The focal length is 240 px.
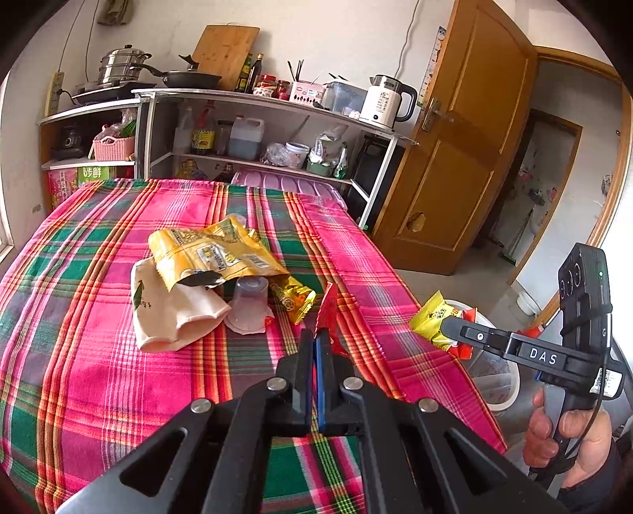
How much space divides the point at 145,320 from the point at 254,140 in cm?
111.0

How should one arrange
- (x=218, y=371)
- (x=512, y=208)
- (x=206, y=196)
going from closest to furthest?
(x=218, y=371), (x=206, y=196), (x=512, y=208)

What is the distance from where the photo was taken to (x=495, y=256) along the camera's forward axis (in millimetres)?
2484

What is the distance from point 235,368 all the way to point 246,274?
0.077m

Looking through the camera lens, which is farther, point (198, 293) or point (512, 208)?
point (512, 208)

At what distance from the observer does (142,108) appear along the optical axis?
583mm

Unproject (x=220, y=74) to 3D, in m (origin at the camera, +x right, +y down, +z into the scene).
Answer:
(-0.445, -0.955, 0.827)

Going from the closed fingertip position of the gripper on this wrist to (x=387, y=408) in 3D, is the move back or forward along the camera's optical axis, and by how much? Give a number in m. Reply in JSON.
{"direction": "back", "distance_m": 0.067}

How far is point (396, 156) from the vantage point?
1078 mm

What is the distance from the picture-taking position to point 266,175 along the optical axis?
3.788 feet

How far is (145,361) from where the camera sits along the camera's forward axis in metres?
0.147

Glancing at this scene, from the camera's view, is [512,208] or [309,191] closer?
[309,191]

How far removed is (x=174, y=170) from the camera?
1.103 meters

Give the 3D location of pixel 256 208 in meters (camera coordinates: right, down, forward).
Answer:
(-0.097, -0.109, 0.399)

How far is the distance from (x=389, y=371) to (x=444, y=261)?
4.955 feet

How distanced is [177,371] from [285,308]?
12.1 cm

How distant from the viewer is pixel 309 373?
0.085m

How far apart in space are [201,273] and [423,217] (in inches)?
50.59

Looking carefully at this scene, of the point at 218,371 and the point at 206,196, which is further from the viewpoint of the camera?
the point at 206,196

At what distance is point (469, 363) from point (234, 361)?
48.5 cm

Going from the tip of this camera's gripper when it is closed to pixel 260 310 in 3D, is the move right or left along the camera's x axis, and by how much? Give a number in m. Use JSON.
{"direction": "left", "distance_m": 0.045}

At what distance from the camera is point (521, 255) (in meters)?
2.520

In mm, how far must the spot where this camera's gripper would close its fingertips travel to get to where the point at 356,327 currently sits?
125

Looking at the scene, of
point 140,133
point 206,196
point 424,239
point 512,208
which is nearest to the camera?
point 206,196

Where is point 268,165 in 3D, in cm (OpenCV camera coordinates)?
(-21.6, -51.6, 109.3)

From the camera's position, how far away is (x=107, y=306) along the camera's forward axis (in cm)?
16.8

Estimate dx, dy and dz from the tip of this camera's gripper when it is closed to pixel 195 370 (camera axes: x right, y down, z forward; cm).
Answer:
(-8.9, 4.0, 2.9)
